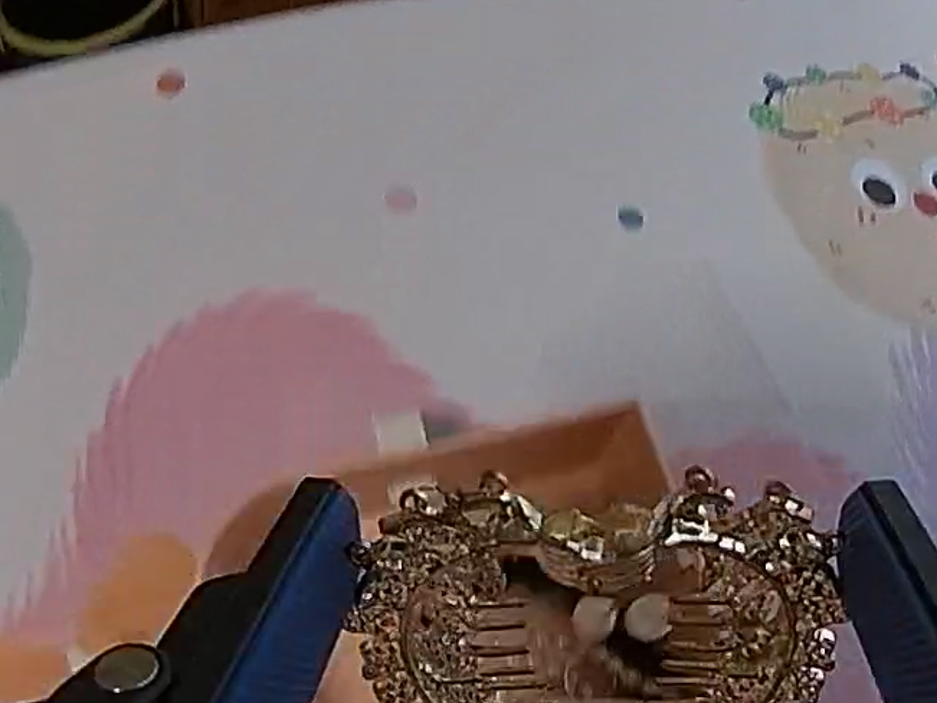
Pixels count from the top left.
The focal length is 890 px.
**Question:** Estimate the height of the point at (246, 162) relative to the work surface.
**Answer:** About 0.0 cm.

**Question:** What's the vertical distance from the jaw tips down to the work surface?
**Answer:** About 14.2 cm.

